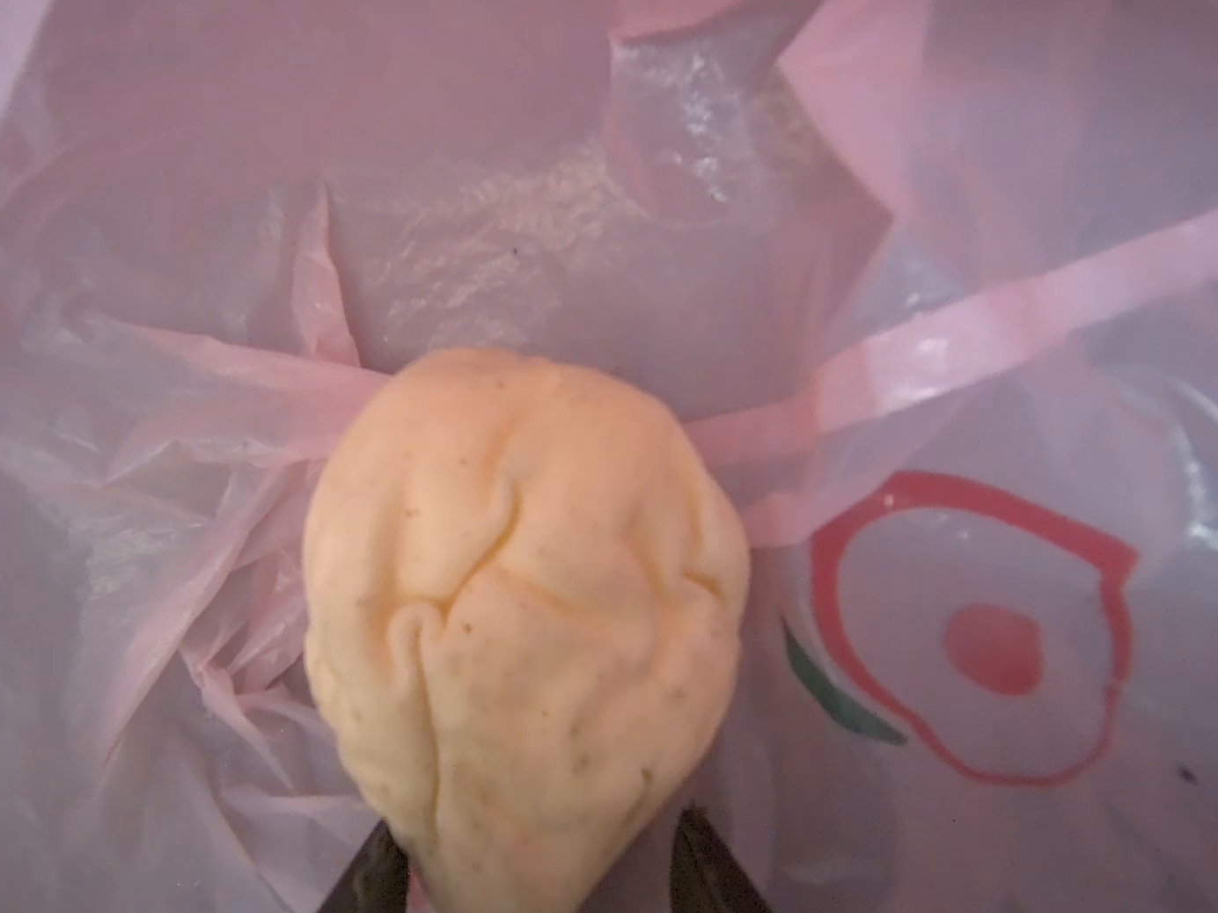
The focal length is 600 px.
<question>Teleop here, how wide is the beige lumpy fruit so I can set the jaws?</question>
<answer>64 millimetres</answer>
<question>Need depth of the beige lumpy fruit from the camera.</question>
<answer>79 millimetres</answer>
